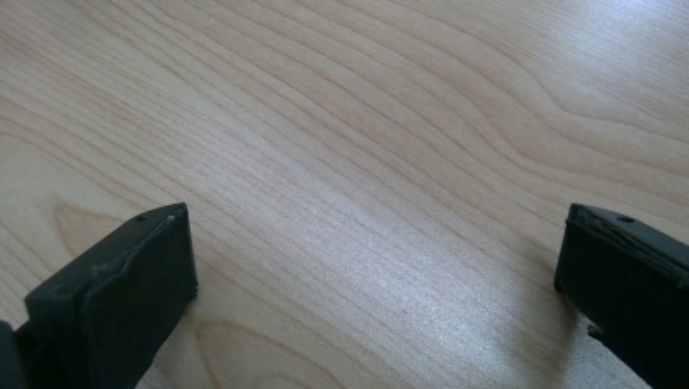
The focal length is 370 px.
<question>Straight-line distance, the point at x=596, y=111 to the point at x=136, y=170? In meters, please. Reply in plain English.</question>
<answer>The point at x=596, y=111 and the point at x=136, y=170 sit about 0.150 meters from each other.</answer>
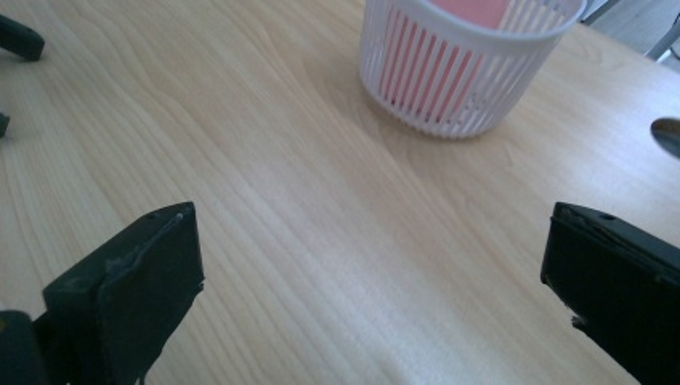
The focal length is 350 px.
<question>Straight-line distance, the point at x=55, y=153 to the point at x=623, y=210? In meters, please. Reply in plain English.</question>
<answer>The point at x=55, y=153 and the point at x=623, y=210 sit about 0.386 meters from each other.</answer>
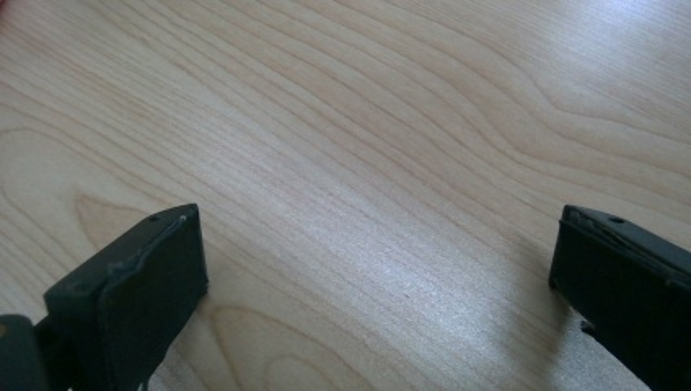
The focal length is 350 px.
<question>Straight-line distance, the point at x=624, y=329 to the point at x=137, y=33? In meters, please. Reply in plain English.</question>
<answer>The point at x=624, y=329 and the point at x=137, y=33 sit about 0.180 meters from each other.</answer>
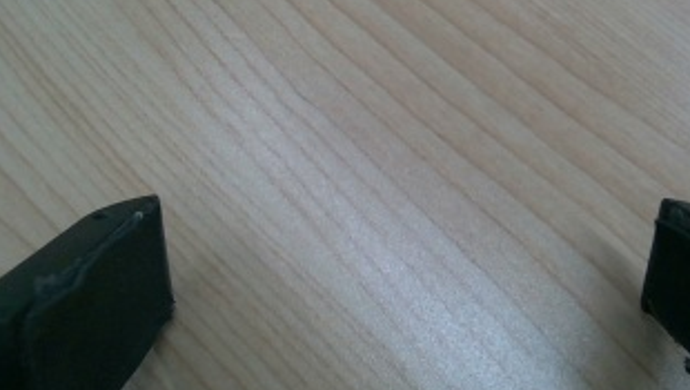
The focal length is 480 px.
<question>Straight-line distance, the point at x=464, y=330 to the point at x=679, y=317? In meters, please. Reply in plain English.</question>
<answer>The point at x=464, y=330 and the point at x=679, y=317 sit about 0.037 meters from each other.</answer>
